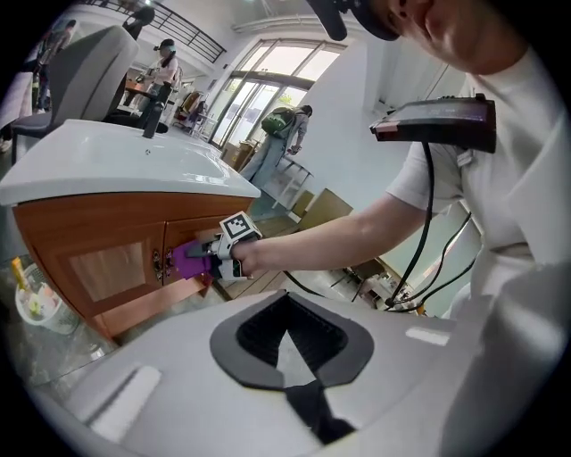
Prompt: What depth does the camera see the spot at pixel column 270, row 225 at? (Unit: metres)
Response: 1.80 m

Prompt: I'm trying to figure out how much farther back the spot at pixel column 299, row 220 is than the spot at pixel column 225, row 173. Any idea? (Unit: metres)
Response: 2.22 m

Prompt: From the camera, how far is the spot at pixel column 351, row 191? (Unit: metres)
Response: 2.25 m

